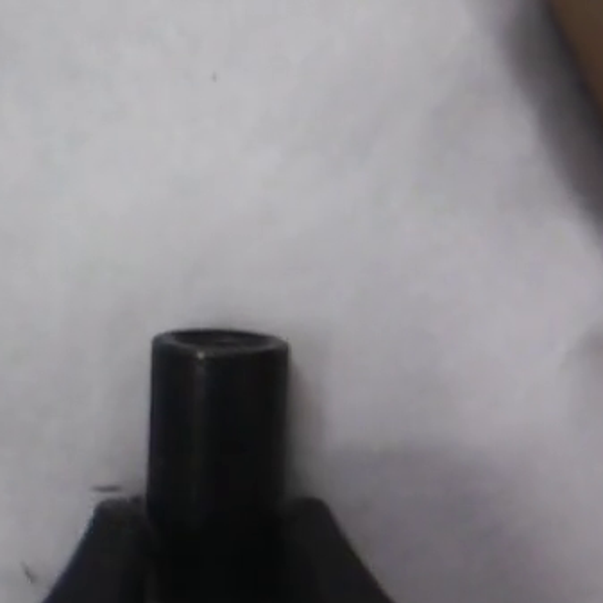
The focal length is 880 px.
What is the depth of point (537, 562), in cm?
12.4
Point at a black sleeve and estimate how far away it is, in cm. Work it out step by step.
Location: (219, 441)
Edges: (148, 470), (285, 474)
Span in pixels = sqrt((285 - 148)^2 + (474 - 470)^2) = 137 px
Physical span ≈ 1.8 cm
Distance = focal length * physical span / span in pixels = 880 * 1.8 / 137 = 11.6 cm
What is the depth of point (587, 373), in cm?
12.0
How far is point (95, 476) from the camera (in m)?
0.126
